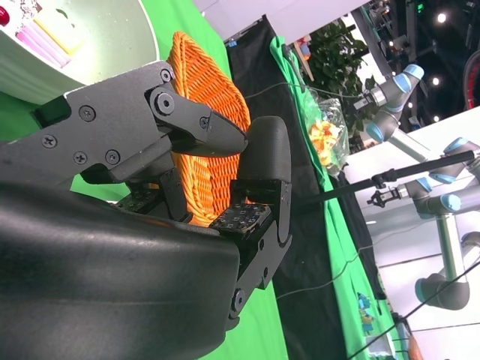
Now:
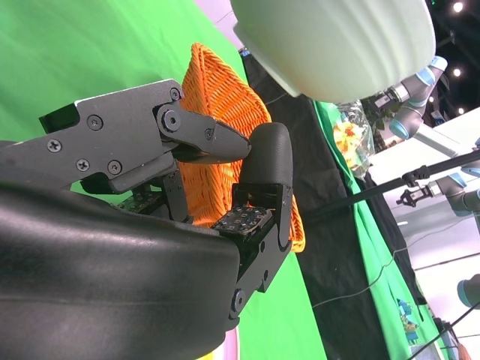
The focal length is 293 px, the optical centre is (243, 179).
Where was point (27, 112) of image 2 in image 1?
out of view
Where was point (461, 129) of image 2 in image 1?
[433, 136]
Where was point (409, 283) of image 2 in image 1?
[371, 278]
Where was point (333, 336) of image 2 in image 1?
[295, 325]
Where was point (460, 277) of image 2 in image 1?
[419, 275]
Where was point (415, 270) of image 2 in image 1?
[379, 267]
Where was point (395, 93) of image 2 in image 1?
[373, 97]
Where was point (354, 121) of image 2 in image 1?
[331, 121]
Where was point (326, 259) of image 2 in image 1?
[295, 252]
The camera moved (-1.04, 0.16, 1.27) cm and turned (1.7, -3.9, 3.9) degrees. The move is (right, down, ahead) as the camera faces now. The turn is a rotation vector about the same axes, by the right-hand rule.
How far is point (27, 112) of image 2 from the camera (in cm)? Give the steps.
Same point in image 1: out of view, so can't triangulate
Depth by eye ≈ 24.3 cm
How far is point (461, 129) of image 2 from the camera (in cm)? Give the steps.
Same point in image 1: (433, 136)
Lens distortion: small
With the camera's turn undone = (433, 136) rotated by (-1.7, 3.9, -3.9) degrees = (458, 129)
Shift in x = 458 − 461 = -3 px, too small to triangulate
Depth by eye ≈ 164.6 cm
